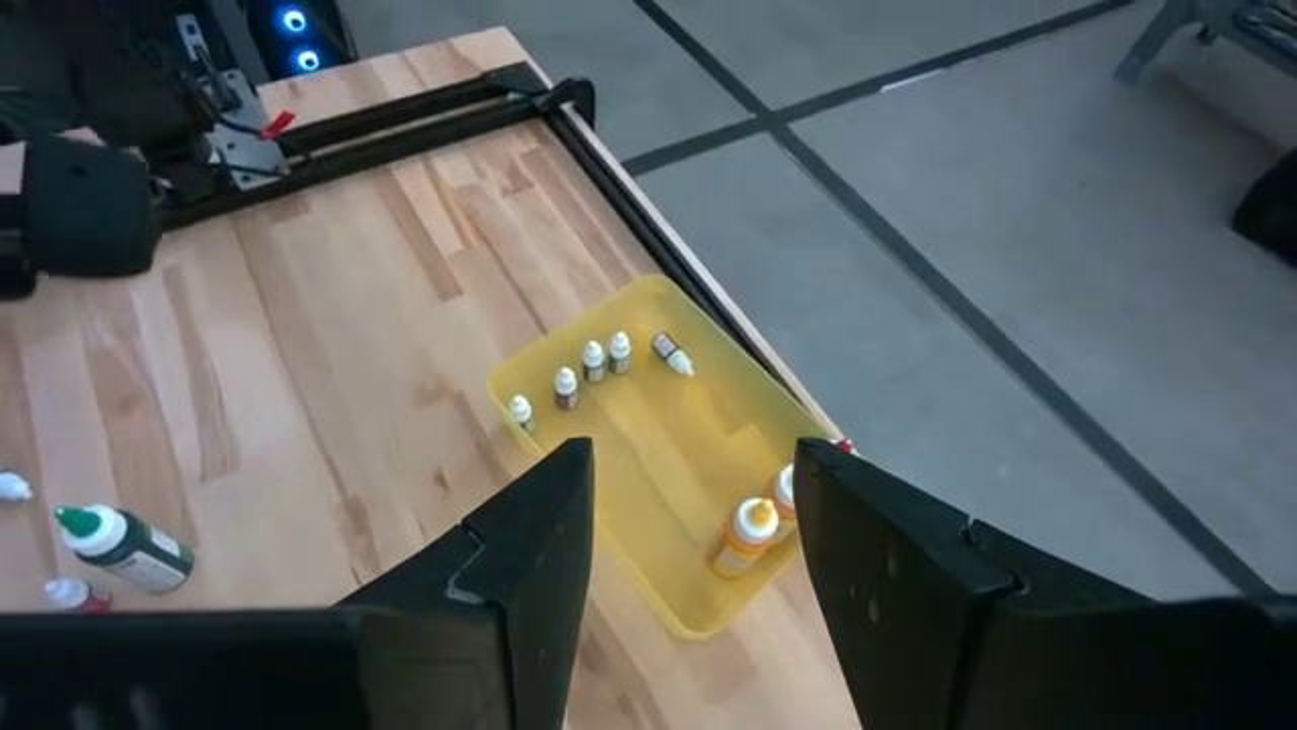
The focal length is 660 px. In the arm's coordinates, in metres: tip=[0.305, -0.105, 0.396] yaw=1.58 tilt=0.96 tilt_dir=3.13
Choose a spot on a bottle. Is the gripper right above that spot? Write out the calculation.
Bottle: at (114, 540)
Spot straight below the gripper: (632, 727)
Offset right in the image ≈ -0.320 m
Offset up in the image ≈ 0.086 m
Image right, in the arm's axes = (cos(yaw), sin(yaw)) = (cos(1.58), sin(1.58)) = (-0.009, 1.000)
Image up, in the arm's axes = (-sin(yaw), cos(yaw)) = (-1.000, -0.009)
Move = offset right × image right + offset up × image up = -0.320 × (-0.009, 1.000) + 0.086 × (-1.000, -0.009) = (-0.083, -0.321) m
New position = tip + move = (0.305, -0.105) + (-0.083, -0.321) = (0.222, -0.426) m
Distance to move = √((-0.083)² + (-0.321)²) = 0.332 m
Lined up (within 0.02 m)? 0.332 ≥ 0.02, so no
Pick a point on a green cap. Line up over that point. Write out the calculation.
Green cap: at (78, 520)
Spot straight below the gripper: (632, 727)
Offset right in the image ≈ -0.330 m
Offset up in the image ≈ 0.090 m
Image right, in the arm's axes = (cos(yaw), sin(yaw)) = (cos(1.58), sin(1.58)) = (-0.009, 1.000)
Image up, in the arm's axes = (-sin(yaw), cos(yaw)) = (-1.000, -0.009)
Move = offset right × image right + offset up × image up = -0.330 × (-0.009, 1.000) + 0.090 × (-1.000, -0.009) = (-0.087, -0.331) m
New position = tip + move = (0.305, -0.105) + (-0.087, -0.331) = (0.218, -0.436) m
Distance to move = √((-0.087)² + (-0.331)²) = 0.342 m
Lined up before the move (within 0.02 m)? 0.342 ≥ 0.02, so no
